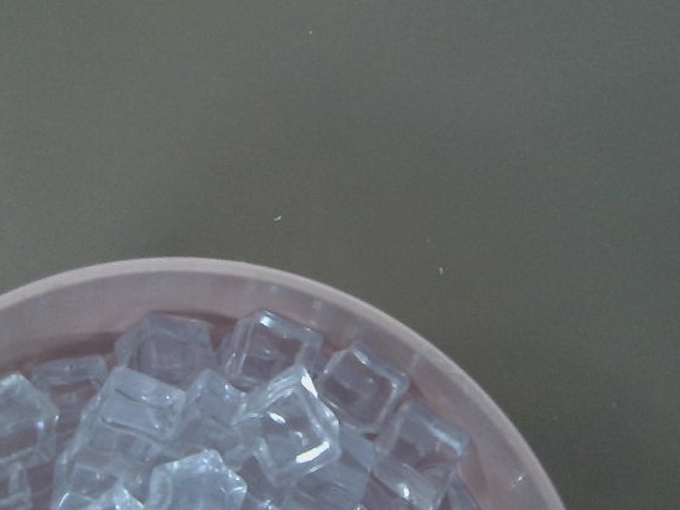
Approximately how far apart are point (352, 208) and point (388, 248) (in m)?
0.022

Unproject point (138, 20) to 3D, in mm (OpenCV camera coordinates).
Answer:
(-85, -99, 244)

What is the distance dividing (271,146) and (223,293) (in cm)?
9.5

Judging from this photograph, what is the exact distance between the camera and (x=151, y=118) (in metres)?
0.239

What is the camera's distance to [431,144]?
23.8 cm

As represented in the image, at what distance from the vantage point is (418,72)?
0.790ft

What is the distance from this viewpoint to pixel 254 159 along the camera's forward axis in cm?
23.7

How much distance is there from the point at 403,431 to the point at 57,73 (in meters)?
0.201

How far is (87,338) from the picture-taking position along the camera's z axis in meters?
0.170

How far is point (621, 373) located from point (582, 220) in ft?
0.204

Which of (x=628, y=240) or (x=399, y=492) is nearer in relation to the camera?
(x=399, y=492)

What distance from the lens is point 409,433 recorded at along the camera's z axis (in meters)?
0.169

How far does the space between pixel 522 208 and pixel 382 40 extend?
0.090m

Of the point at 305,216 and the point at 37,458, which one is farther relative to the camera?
the point at 305,216

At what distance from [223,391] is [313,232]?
8.6cm

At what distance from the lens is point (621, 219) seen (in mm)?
234

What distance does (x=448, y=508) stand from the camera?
0.556 ft

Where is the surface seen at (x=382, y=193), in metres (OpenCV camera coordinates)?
(0.017, -0.025, 0.236)

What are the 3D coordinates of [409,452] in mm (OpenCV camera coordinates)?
(20, 58, 169)

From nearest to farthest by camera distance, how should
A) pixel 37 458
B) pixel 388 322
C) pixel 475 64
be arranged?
pixel 37 458
pixel 388 322
pixel 475 64

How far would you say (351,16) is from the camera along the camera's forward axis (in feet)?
0.799

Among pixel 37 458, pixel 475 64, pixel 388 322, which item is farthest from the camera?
pixel 475 64

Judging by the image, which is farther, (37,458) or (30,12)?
(30,12)
